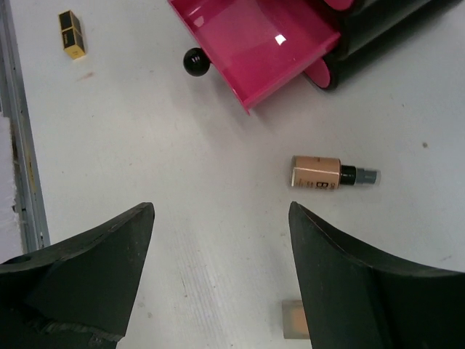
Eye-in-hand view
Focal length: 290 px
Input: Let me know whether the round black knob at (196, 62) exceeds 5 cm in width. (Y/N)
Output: N
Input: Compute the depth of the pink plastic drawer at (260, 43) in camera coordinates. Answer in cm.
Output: Maybe 32.4 cm.
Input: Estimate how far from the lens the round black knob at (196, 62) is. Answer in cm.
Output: 31.1 cm from the camera.
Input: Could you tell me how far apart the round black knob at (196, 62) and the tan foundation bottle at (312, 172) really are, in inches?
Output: 6.9 in
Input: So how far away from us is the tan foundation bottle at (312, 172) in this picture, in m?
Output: Somewhere near 0.309 m.
